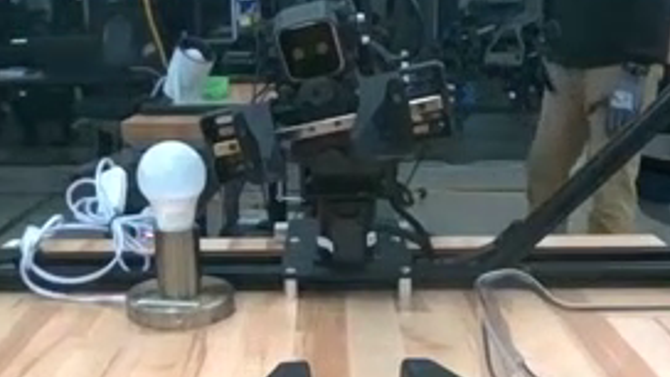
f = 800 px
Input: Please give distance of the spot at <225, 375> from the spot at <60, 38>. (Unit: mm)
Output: 4262 millimetres
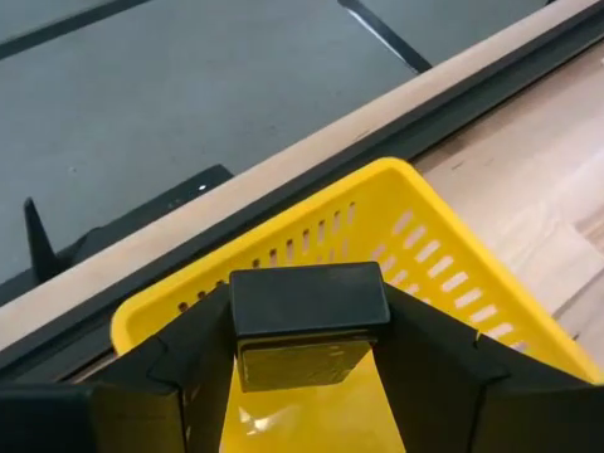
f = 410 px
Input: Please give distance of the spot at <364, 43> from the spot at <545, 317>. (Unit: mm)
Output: 1691 millimetres
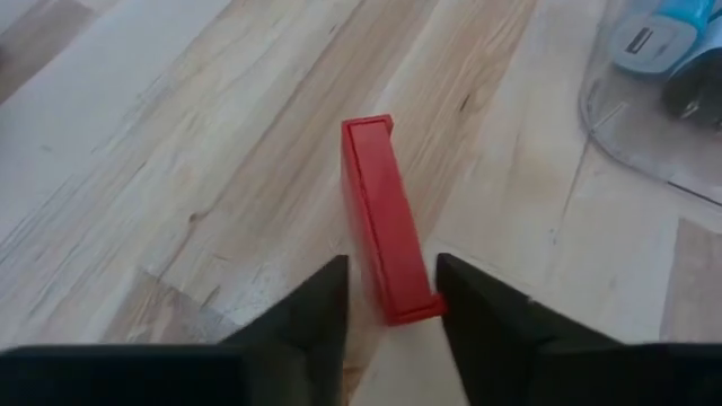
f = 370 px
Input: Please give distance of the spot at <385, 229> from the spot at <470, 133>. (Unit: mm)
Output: 81 millimetres
